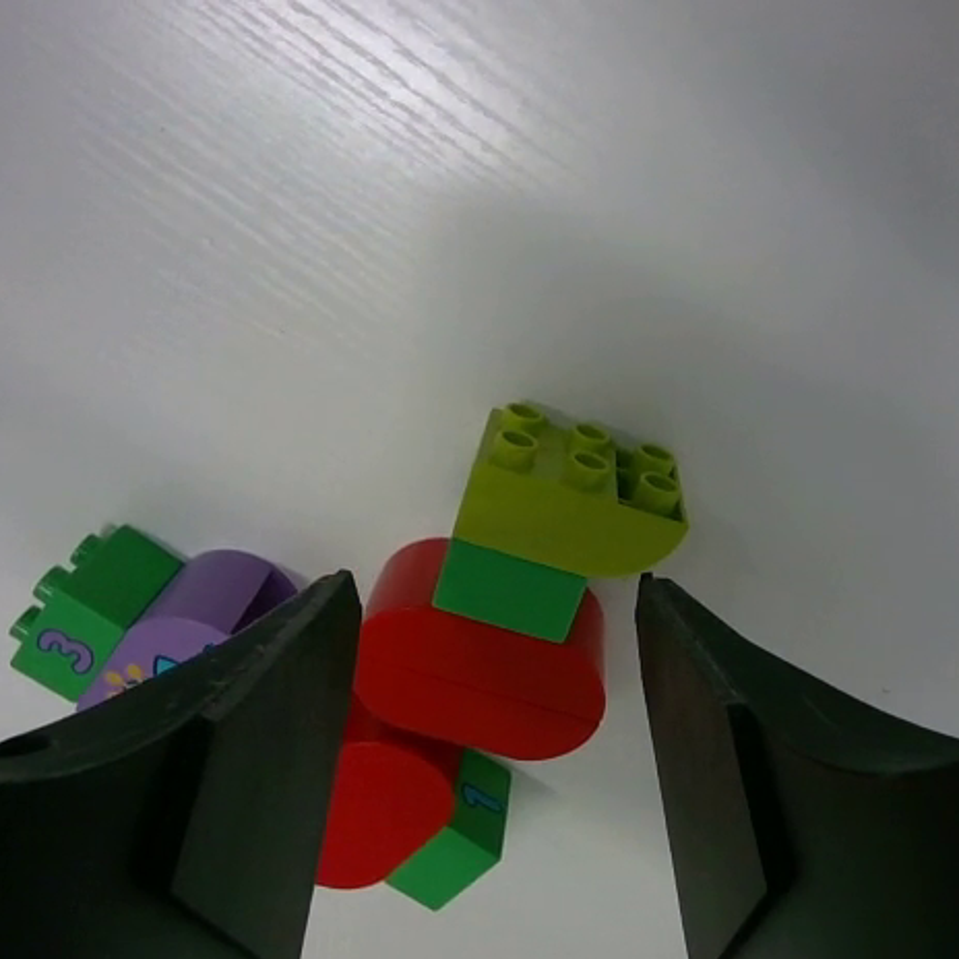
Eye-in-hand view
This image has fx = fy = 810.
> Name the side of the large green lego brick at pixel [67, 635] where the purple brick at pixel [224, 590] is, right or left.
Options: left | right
right
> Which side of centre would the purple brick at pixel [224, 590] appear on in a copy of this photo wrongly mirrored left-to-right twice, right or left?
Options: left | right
left
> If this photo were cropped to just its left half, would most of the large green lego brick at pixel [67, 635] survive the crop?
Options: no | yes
yes
